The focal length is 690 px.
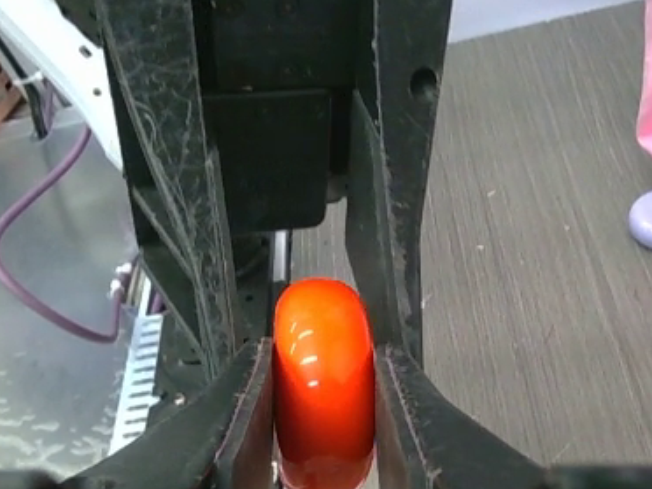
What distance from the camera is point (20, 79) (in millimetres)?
772

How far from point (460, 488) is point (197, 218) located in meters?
0.108

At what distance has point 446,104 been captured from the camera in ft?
2.098

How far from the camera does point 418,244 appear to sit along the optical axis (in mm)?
170

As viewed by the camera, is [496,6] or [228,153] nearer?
[228,153]

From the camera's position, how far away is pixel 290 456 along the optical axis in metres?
0.133

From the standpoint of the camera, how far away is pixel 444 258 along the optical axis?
523 mm

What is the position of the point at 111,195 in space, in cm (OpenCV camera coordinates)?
(-21.1, -4.8, 68.3)

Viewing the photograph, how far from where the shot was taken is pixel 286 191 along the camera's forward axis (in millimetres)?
213

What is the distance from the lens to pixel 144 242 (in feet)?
0.684

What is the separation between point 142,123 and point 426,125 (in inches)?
2.71

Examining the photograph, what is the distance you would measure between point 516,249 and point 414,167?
0.359 meters

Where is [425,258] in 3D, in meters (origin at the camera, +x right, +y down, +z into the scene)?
(0.076, 0.011, 0.528)

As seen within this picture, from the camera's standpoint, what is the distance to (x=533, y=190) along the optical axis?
543 mm

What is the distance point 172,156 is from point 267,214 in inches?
2.32

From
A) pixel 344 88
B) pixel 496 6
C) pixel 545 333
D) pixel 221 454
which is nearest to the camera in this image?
pixel 221 454

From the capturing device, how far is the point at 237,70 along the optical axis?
187mm

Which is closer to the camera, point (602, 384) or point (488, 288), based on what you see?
point (602, 384)

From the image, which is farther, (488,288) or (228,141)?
(488,288)

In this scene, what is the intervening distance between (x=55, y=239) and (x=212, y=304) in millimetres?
553

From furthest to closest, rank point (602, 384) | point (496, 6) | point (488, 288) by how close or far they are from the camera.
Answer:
point (496, 6) > point (488, 288) > point (602, 384)

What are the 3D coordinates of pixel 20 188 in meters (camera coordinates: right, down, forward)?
(-0.323, -0.059, 0.733)

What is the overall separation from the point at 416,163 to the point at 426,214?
389 millimetres
